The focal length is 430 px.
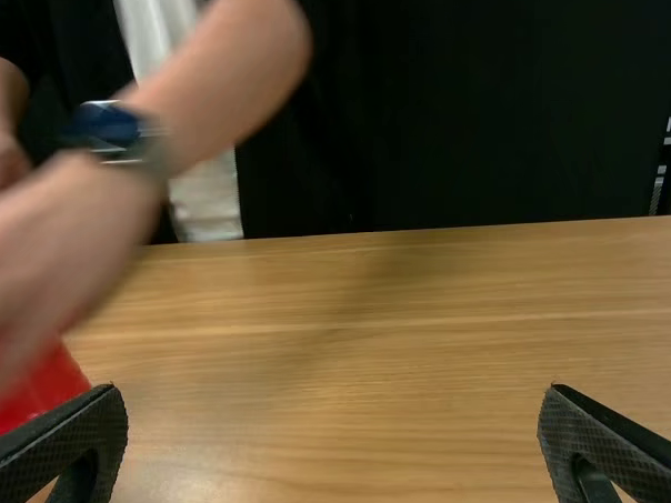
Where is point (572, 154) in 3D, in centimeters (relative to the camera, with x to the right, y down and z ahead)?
(41.1, -16.8, 74.6)

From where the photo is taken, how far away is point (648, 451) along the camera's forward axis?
2.50 inches

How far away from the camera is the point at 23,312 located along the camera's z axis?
0.235 m

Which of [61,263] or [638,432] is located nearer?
[638,432]

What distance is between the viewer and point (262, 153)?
62.7cm

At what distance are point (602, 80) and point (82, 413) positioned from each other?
854 mm

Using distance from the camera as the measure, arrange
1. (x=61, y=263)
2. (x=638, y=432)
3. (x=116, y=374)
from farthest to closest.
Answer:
(x=116, y=374)
(x=61, y=263)
(x=638, y=432)

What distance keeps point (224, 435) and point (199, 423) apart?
26 millimetres

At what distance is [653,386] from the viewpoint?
32.2cm

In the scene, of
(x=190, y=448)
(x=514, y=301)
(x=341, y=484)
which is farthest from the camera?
(x=514, y=301)

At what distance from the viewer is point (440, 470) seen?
0.274m

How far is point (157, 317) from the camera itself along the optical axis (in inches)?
18.54

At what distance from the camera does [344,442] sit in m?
0.300

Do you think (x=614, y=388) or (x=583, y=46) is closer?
(x=614, y=388)

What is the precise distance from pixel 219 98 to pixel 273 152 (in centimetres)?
30.9

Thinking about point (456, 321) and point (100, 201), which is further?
point (456, 321)

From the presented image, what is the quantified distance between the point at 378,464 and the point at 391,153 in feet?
1.616

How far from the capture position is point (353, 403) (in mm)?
333

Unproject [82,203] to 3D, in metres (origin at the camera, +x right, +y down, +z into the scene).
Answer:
(-0.153, -0.029, 0.258)

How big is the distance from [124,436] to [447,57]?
674 millimetres

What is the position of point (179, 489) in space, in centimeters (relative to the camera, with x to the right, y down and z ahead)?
(-10.1, 15.5, 27.6)

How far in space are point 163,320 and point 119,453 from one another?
0.398 meters

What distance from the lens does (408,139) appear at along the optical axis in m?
0.672
